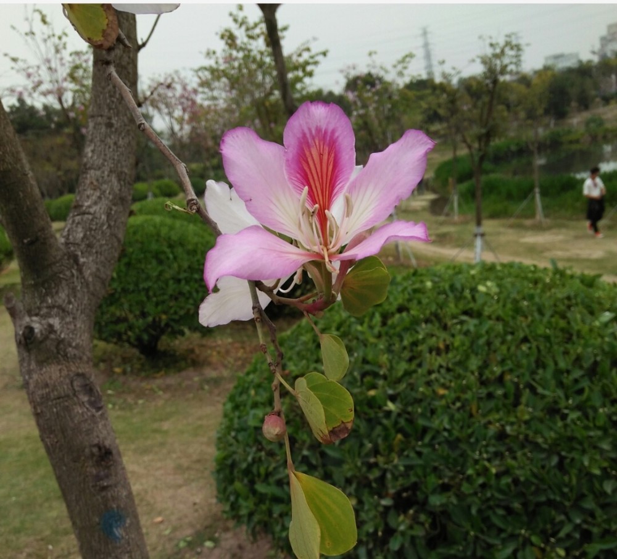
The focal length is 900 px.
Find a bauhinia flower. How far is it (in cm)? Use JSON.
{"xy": [313, 198], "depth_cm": 41.7}
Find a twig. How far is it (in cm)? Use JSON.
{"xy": [162, 149], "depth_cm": 42.3}
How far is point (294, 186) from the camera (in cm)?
40.7
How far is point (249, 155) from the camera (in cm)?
38.6
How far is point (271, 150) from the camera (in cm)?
39.1
